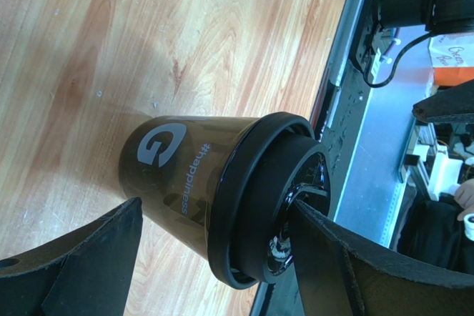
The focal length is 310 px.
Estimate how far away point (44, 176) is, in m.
0.165
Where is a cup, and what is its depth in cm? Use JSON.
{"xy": [216, 170], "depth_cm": 12.8}
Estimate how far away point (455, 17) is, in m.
0.365
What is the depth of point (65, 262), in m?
0.075
